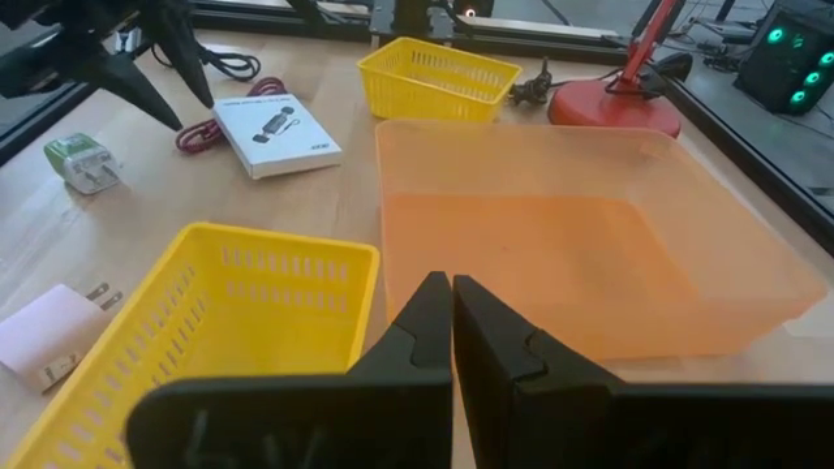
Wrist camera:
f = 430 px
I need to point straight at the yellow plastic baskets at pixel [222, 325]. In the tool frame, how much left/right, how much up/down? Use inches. 5.1 to the left, 3.4 down
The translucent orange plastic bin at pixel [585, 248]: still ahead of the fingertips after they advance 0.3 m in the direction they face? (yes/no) no
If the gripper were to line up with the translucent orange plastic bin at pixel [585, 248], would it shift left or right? right
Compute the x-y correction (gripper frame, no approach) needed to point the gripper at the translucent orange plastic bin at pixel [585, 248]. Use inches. 5.0 to the right, 3.0 down
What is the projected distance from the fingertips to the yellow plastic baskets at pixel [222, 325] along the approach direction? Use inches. 4.9
